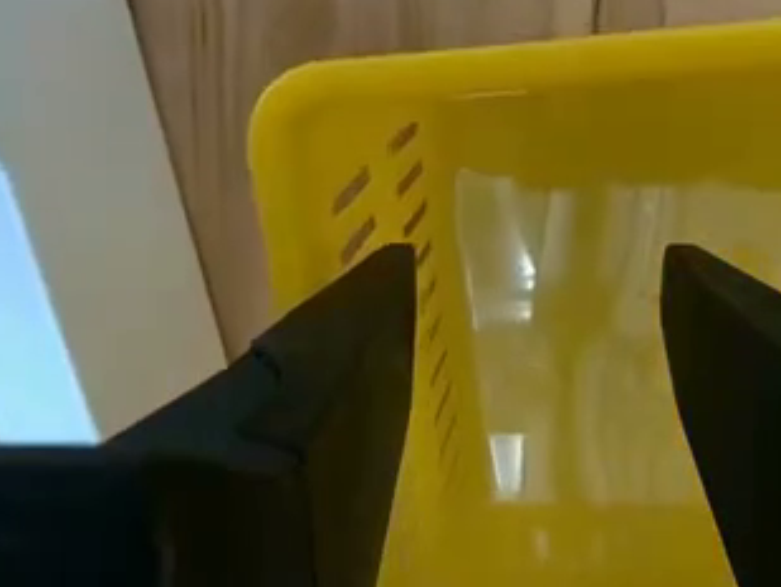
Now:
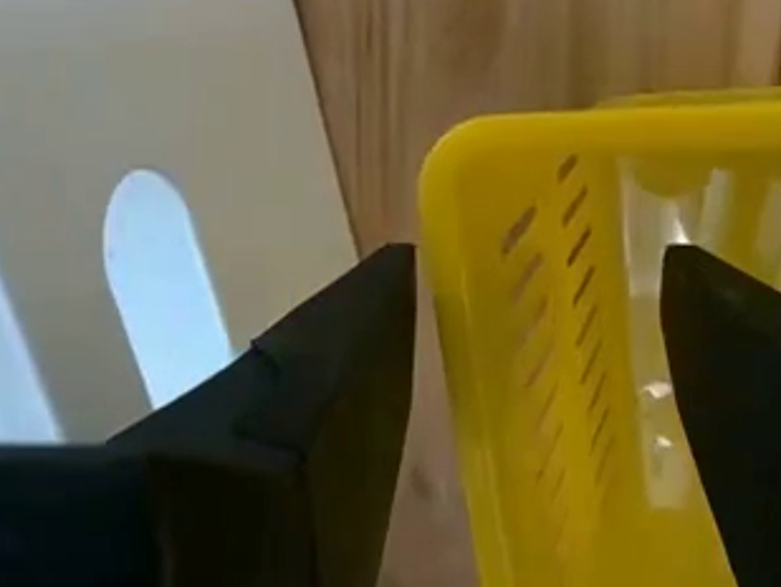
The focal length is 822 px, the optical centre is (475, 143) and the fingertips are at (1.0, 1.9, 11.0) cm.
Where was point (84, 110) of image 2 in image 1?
out of view
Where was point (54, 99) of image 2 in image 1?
out of view
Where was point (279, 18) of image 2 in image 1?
[110, 7]
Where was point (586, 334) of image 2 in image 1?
[423, 311]
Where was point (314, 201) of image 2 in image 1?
[149, 191]
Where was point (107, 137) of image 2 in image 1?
out of view
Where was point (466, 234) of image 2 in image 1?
[294, 186]
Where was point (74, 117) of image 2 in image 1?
out of view
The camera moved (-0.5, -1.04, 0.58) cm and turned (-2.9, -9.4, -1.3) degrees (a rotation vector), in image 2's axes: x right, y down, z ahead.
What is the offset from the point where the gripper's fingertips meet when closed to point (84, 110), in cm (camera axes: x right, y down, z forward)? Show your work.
Same point in image 1: out of view, so can't triangulate
Depth: about 9.5 cm
Right of the camera = (x - centre x) * depth / focal length = (84 - 475) * 9.5 / 822 = -4.5 cm
Down from the camera = (y - centre y) * depth / focal length = (110 - 143) * 9.5 / 822 = -0.4 cm
From the fingertips = (right, down, depth) - fingertips = (-4.5, -0.4, 9.5) - (1.0, 1.9, 11.0) = (-5.5, -2.3, -1.5) cm
Would closing now pinch that exact spot? no
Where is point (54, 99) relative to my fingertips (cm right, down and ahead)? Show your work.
Same point in image 1: out of view, so can't triangulate
Depth: about 9.0 cm
Right of the camera = (x - centre x) * depth / focal length = (54 - 475) * 9.0 / 822 = -4.6 cm
Down from the camera = (y - centre y) * depth / focal length = (99 - 143) * 9.0 / 822 = -0.5 cm
From the fingertips = (right, down, depth) - fingertips = (-4.6, -0.5, 9.0) - (1.0, 1.9, 11.0) = (-5.6, -2.4, -2.0) cm
Would closing now pinch that exact spot? no
